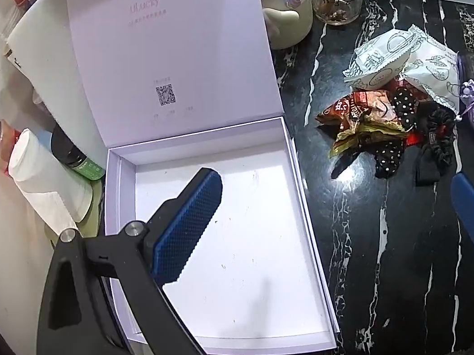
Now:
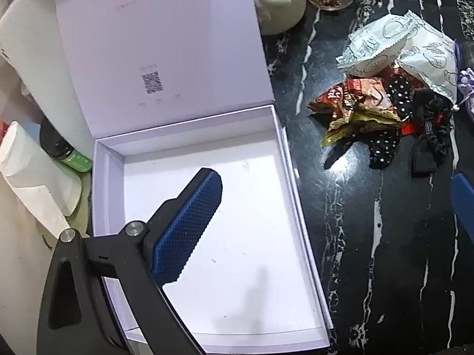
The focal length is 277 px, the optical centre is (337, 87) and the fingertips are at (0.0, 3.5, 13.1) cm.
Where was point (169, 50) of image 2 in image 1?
[182, 64]
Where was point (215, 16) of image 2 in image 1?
[227, 32]
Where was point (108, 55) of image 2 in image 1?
[122, 68]
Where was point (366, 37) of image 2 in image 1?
[371, 51]
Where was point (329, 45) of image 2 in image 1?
[335, 59]
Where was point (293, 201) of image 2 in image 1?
[302, 207]
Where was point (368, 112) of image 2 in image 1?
[374, 124]
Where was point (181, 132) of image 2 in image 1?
[193, 143]
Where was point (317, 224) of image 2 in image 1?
[324, 231]
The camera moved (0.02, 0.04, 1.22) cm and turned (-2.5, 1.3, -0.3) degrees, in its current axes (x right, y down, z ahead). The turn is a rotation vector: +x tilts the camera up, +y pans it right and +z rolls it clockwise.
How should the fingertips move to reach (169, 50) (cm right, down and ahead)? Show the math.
Same point in image 1: (182, 64)
Lens distortion: too large to triangulate
Depth ≈ 22.2 cm
Right of the camera ≈ -15.7 cm
Down from the camera ≈ -3.4 cm
From the fingertips = (right, down, depth) − fingertips = (-15.7, -3.4, 22.2) − (0.0, 3.5, 13.1) = (-15.7, -6.9, 9.1) cm
Between the fingers? no
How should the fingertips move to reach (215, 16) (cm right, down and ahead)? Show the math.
Same point in image 1: (227, 32)
Lens distortion: too large to triangulate
Depth ≈ 22.1 cm
Right of the camera ≈ -10.8 cm
Down from the camera ≈ -6.2 cm
From the fingertips = (right, down, depth) − fingertips = (-10.8, -6.2, 22.1) − (0.0, 3.5, 13.1) = (-10.8, -9.7, 9.0) cm
Between the fingers? no
